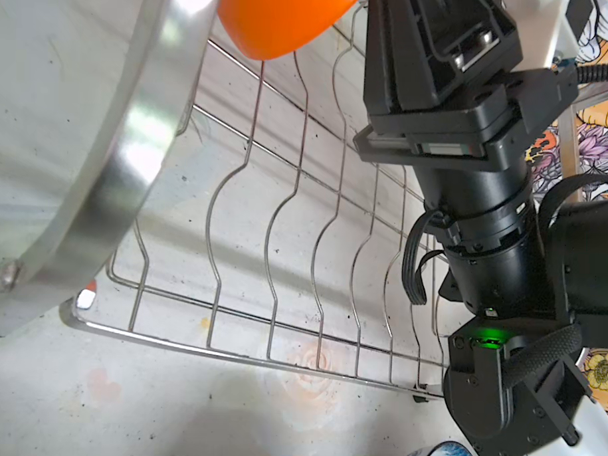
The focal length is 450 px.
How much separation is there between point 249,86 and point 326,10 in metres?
0.134

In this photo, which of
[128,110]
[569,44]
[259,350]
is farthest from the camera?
[259,350]

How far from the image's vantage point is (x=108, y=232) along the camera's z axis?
0.374 ft

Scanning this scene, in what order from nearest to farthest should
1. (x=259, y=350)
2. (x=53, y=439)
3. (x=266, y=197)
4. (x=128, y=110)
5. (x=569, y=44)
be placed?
(x=128, y=110) < (x=53, y=439) < (x=569, y=44) < (x=259, y=350) < (x=266, y=197)

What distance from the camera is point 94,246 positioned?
0.379ft

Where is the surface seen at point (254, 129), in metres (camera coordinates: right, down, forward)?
(-0.030, -0.059, 0.315)

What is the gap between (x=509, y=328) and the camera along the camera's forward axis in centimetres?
23.0

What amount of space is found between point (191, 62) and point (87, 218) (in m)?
0.040

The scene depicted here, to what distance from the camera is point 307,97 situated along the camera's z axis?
359 mm

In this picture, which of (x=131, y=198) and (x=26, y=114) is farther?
(x=26, y=114)

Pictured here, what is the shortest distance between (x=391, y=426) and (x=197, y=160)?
24.1cm

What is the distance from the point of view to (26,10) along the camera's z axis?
247mm

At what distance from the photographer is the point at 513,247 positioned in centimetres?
22.0

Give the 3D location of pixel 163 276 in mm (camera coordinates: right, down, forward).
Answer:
(-73, 26, 257)

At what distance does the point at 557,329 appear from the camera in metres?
0.213

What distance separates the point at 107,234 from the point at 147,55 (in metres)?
0.039

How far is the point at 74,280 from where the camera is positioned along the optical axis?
0.124 m

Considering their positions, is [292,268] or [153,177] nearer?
[153,177]

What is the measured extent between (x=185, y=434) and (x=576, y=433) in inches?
8.39

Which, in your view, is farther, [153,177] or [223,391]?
[223,391]

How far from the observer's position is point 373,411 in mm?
343

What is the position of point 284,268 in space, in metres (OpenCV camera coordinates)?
(-0.011, 0.027, 0.310)

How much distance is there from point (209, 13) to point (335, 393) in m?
0.262
